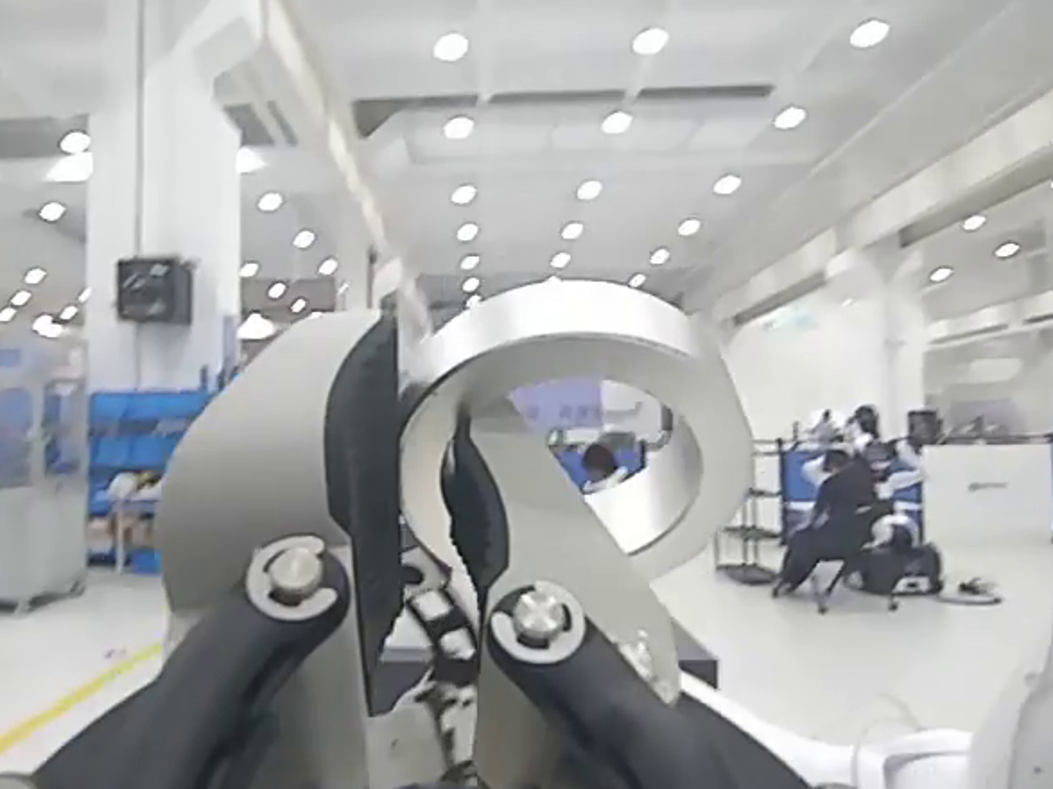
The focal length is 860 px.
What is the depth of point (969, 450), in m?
7.363
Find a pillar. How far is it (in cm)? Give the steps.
Position in the image: (165, 147)
Endpoints: (91, 128), (236, 130)
Apparent size = √((236 - 91)² + (130 - 128)²) = 145 px
Real size ≈ 109.7 cm
Distance = focal length · real size / apparent size = 860 · 109.7 / 145 = 650.6 cm
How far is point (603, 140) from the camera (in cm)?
841.9
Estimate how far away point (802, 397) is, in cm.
764.1
